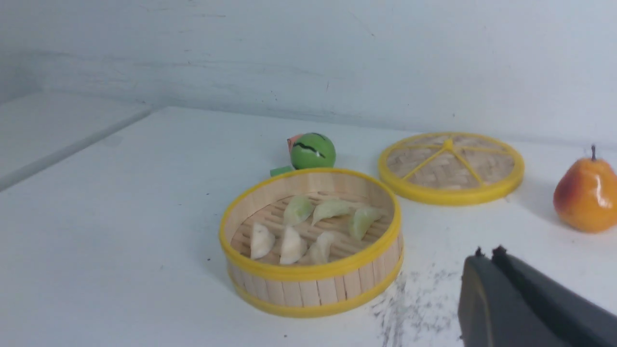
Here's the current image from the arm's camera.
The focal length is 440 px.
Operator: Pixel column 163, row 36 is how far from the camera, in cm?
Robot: About 105.6cm
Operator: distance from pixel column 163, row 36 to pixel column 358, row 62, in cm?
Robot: About 50.8cm
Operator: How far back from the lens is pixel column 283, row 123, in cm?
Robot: About 103.0cm
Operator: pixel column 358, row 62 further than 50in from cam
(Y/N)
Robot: N
